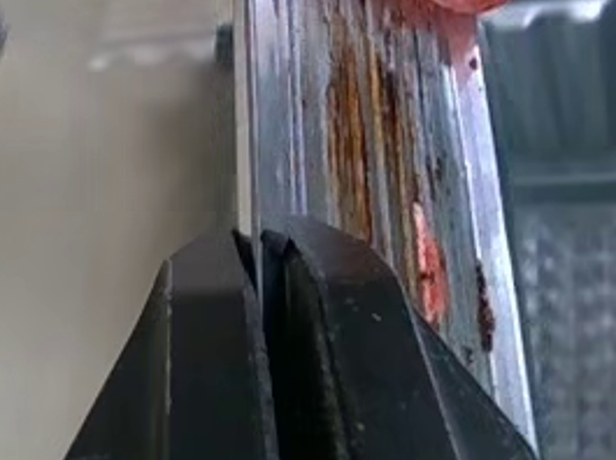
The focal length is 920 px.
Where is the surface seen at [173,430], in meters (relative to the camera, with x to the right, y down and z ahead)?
(-0.009, 0.014, 0.064)

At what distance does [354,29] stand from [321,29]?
0.049 ft

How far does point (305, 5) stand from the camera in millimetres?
123

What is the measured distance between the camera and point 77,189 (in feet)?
0.84

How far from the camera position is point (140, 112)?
28.9 centimetres

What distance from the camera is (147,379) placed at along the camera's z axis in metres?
0.07

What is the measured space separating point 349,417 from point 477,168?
0.447 feet

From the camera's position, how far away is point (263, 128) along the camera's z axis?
10.2cm

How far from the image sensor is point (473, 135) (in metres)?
0.19

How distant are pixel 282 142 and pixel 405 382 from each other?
1.80 inches

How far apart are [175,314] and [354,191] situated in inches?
2.68

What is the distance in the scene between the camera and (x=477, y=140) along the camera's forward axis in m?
0.20

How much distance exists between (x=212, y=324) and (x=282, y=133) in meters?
0.04

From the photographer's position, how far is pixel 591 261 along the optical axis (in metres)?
0.38

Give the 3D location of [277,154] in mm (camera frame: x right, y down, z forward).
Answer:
(-4, -9, 106)

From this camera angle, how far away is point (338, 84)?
135 mm

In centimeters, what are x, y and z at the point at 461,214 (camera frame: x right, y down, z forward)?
(2.9, -0.3, 18.3)
